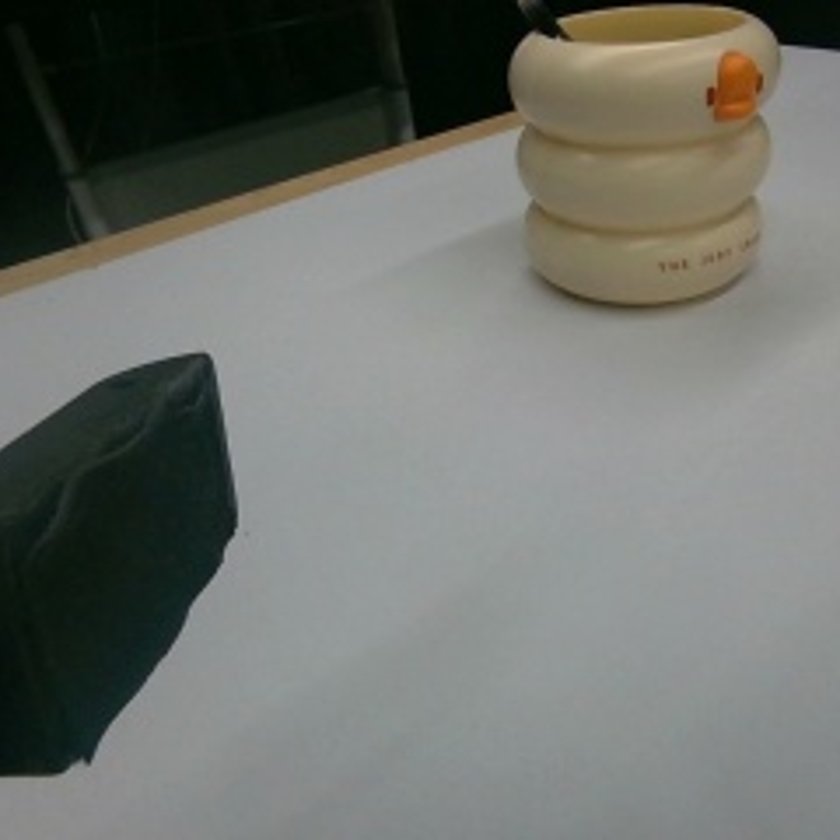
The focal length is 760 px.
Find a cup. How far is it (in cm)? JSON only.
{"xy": [638, 96], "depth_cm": 25.9}
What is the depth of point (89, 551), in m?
0.067
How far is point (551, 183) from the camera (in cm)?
29.1
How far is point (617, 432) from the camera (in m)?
0.247
